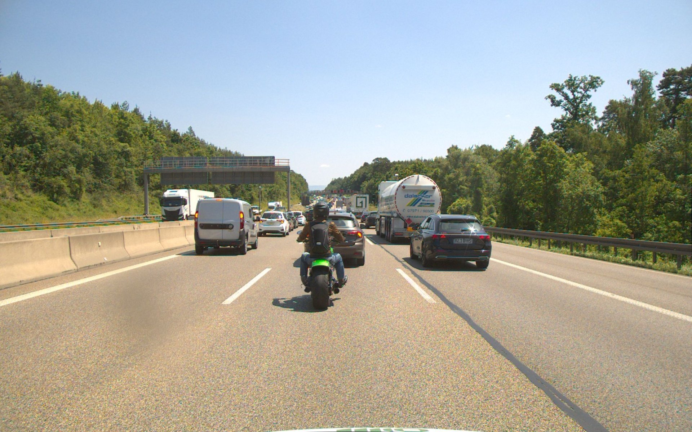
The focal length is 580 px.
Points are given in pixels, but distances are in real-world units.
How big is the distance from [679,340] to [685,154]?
36.3 m

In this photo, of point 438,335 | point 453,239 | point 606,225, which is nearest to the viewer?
point 438,335

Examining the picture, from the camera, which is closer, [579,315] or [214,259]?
[579,315]

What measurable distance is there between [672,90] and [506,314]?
69440 millimetres

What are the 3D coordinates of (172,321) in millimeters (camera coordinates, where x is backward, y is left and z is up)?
(-8064, 2485, -1440)

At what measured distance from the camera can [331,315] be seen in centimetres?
862

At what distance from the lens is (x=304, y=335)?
284 inches

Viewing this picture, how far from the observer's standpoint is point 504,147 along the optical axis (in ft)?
225

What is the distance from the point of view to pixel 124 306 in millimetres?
9298

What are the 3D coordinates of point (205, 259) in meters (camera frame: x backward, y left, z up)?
(-18.20, 4.55, -1.39)

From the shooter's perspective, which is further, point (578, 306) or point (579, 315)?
point (578, 306)

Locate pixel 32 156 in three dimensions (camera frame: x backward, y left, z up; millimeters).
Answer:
(-69677, 38141, 6390)

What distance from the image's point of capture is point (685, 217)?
38.0 meters

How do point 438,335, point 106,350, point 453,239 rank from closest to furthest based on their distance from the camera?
point 106,350 < point 438,335 < point 453,239

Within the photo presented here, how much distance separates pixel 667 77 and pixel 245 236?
6409cm

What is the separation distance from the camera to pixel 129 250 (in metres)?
17.7

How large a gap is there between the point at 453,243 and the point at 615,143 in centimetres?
4918

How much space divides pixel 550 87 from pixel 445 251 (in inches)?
2764

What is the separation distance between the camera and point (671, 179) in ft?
156

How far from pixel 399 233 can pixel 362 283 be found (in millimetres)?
15907

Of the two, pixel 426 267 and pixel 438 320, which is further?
pixel 426 267

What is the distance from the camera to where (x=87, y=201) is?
257ft

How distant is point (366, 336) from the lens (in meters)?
7.19
